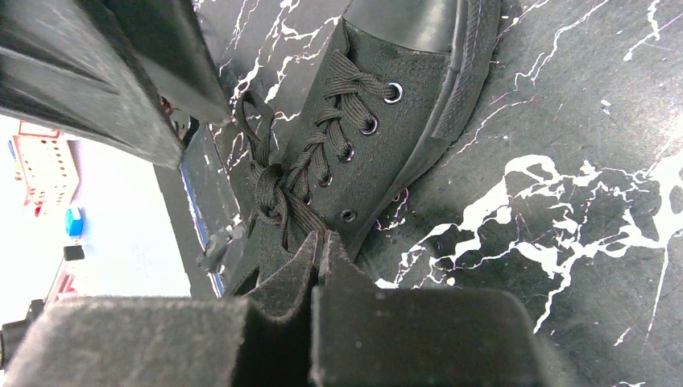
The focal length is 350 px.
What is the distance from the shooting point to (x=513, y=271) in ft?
0.52

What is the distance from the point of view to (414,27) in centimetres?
14.5

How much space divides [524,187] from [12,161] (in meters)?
0.84

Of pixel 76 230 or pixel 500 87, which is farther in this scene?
pixel 76 230

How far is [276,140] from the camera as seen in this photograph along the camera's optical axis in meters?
0.27

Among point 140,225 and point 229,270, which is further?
point 140,225

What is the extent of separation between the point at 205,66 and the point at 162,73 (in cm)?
2.3

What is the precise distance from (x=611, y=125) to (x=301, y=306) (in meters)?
0.14

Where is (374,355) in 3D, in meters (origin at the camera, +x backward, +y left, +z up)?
(-0.030, -0.003, -0.014)

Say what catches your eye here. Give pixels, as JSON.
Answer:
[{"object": "lace", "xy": [278, 201]}]

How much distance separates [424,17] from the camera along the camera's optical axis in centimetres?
14.3

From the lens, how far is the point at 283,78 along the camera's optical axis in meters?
0.26

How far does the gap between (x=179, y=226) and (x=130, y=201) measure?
0.515ft

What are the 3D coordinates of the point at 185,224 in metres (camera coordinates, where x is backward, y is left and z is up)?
(-0.373, 0.168, -0.029)

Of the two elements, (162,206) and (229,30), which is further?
(162,206)

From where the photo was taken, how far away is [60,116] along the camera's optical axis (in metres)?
0.13

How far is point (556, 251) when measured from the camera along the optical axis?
0.15 meters

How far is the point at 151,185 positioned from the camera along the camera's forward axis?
0.43m
